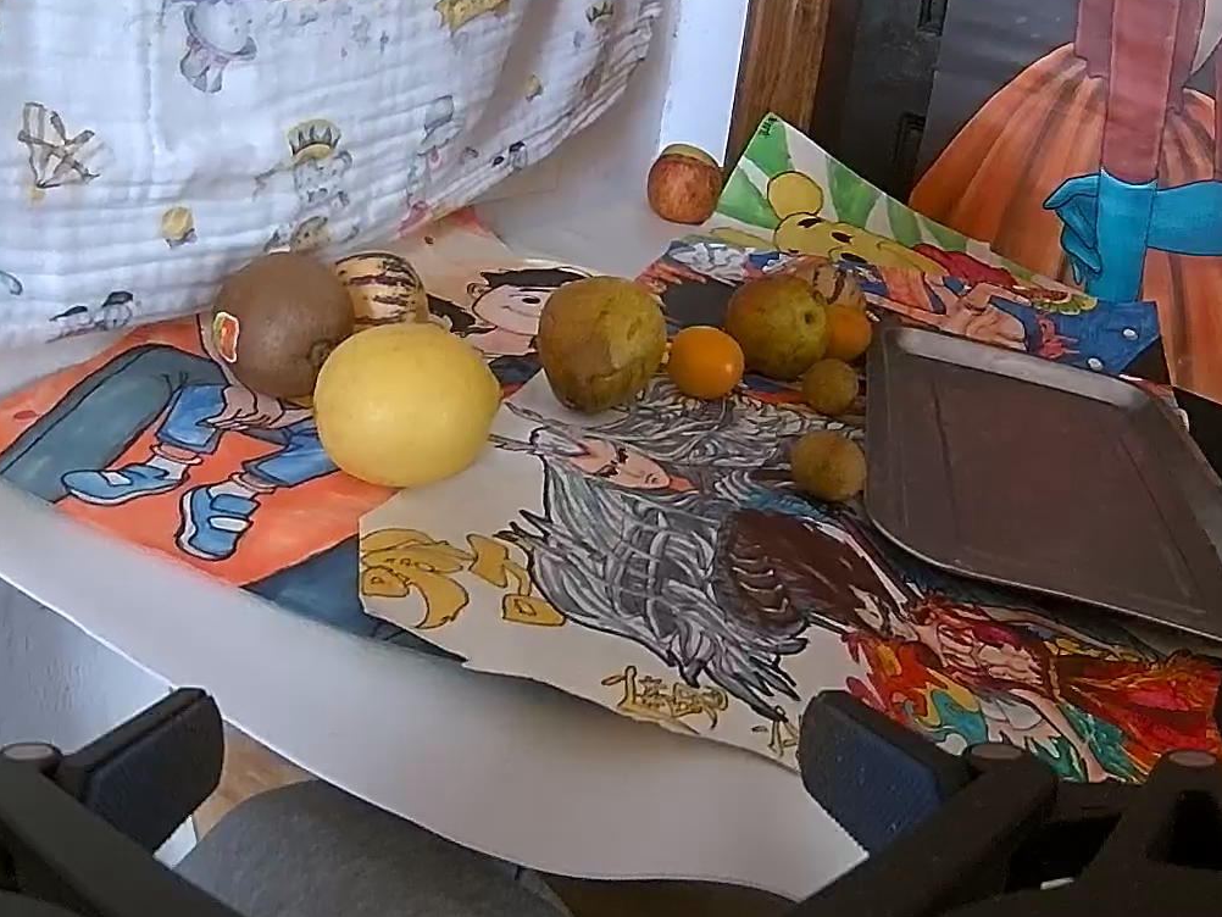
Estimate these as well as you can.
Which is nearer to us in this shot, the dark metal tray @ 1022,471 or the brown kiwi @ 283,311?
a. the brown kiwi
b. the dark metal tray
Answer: a
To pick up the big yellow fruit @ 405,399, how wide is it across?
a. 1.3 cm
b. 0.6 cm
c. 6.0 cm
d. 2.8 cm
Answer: c
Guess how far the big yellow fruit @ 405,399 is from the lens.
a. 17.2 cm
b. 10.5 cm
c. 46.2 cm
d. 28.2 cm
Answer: d
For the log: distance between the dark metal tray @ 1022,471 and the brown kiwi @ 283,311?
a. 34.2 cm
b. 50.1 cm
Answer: a
